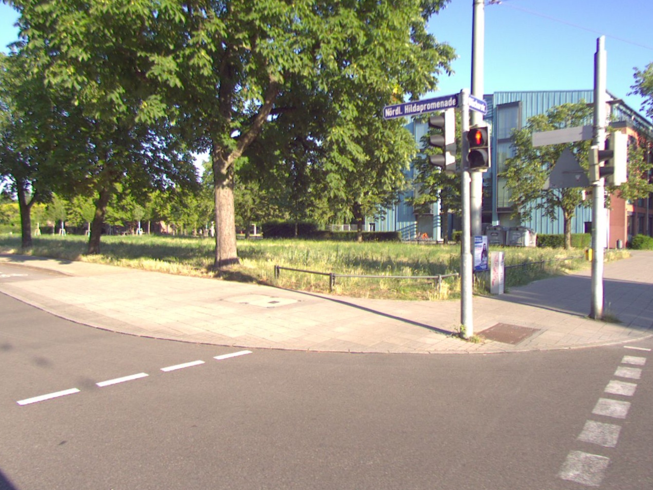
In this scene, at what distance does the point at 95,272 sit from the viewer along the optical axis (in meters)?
15.5

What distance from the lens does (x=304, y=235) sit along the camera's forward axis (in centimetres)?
5761

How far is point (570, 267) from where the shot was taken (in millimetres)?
19940

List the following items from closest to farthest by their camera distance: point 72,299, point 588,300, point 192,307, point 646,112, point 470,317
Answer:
point 470,317
point 192,307
point 72,299
point 588,300
point 646,112

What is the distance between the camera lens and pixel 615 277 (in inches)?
636

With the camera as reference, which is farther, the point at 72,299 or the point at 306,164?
the point at 306,164

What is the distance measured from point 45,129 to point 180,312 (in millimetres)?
14504

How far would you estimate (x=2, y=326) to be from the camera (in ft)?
25.1

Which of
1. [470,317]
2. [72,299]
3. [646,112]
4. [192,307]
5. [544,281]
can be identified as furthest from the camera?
[646,112]

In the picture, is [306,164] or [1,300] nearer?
[1,300]

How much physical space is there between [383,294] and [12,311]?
6.78 metres

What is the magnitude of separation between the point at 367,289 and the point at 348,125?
139 inches

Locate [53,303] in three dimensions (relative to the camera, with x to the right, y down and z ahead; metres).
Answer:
(-5.11, 1.07, 9.55)

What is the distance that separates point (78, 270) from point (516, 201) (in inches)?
1024

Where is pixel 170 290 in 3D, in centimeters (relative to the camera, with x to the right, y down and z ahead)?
(-343, 97, 1119)

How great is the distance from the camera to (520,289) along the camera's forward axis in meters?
12.3

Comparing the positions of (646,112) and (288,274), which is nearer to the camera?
(288,274)

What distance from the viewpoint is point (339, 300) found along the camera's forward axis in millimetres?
9445

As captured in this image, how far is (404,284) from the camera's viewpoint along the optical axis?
440 inches

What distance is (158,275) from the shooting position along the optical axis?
1434 cm

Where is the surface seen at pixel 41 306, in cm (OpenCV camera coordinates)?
(-517, 109, 923)

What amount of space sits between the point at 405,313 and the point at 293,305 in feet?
6.31

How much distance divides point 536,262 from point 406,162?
6657mm
